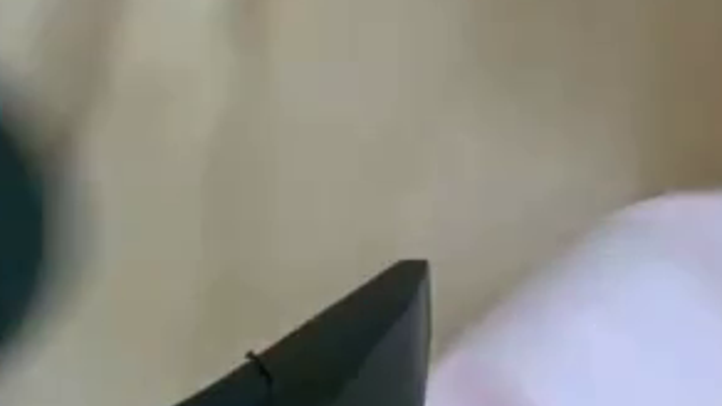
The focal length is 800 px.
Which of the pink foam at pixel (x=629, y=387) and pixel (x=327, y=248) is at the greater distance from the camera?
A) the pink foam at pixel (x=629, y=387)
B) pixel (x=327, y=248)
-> B
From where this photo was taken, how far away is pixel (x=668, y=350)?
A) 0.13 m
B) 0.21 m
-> B
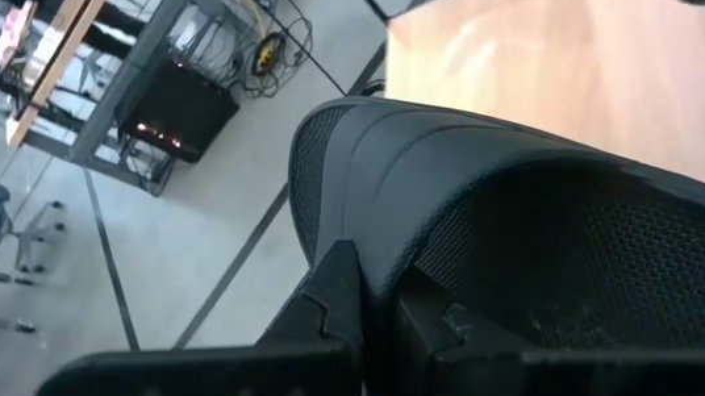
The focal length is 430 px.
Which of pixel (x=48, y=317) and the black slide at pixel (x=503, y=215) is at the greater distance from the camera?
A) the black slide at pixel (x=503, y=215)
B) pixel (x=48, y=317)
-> B
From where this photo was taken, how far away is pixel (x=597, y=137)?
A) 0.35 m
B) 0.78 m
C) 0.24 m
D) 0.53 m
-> C
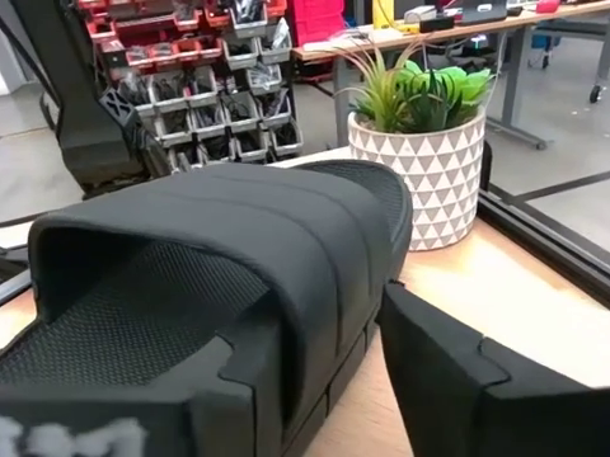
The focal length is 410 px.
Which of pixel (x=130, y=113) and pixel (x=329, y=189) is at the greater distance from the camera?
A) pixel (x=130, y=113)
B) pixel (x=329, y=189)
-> A
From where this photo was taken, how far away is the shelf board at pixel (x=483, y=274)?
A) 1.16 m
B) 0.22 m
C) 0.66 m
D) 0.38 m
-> D
